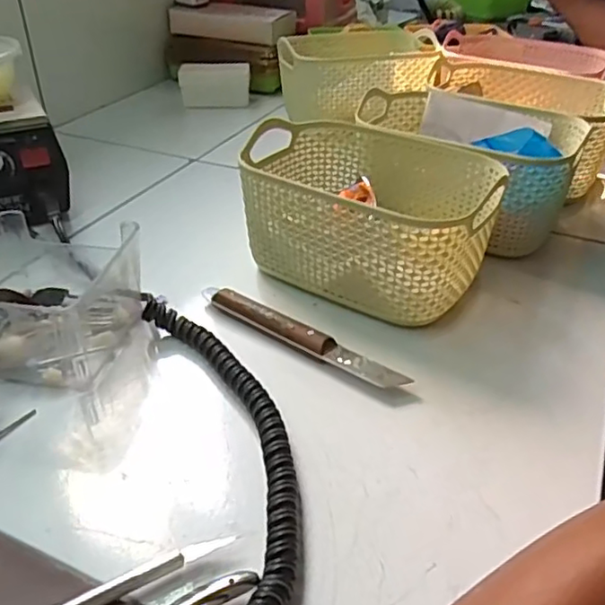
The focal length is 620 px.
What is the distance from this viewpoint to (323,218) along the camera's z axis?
0.380 meters

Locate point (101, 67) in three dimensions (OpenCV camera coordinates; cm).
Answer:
(-24.0, -28.1, 74.7)

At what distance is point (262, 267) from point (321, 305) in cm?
5.3

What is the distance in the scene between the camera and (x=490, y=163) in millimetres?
419

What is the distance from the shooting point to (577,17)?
36.98 inches

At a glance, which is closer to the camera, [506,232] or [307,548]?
[307,548]

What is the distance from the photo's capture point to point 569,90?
0.591 meters

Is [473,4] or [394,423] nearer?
[394,423]

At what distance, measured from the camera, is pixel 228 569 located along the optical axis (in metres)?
0.262

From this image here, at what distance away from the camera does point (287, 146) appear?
469mm

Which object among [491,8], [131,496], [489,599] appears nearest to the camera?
[489,599]

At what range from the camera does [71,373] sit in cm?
35.3

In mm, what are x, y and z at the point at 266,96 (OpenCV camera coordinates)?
(-47, -264, 800)

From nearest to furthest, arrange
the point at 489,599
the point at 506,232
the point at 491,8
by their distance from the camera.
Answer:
the point at 489,599 → the point at 506,232 → the point at 491,8

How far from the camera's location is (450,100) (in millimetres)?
535

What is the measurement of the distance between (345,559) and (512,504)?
0.085 m

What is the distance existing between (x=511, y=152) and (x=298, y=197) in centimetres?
15.4

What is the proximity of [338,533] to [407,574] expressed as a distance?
0.034 metres

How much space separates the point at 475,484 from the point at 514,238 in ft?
0.704

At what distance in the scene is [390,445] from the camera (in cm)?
32.3

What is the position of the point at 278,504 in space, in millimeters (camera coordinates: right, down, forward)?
(-11, 90, 279)

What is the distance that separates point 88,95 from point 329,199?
485mm

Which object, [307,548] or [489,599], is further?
[307,548]
